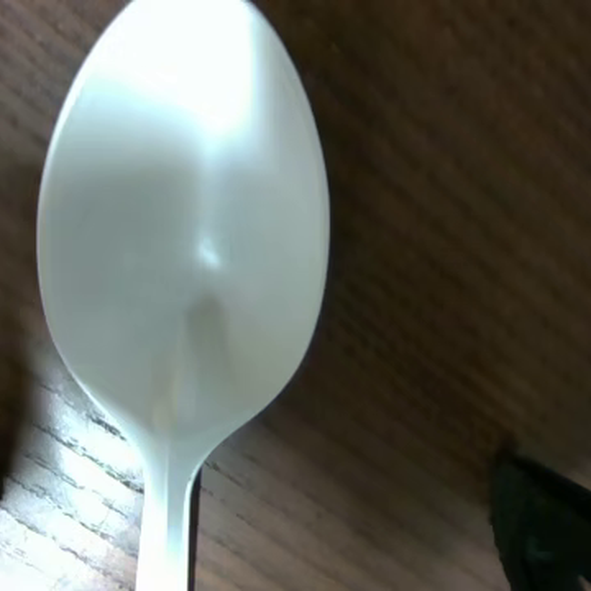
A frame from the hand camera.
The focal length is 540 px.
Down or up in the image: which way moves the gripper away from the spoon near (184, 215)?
Down.
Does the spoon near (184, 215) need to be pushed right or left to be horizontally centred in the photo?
Right.
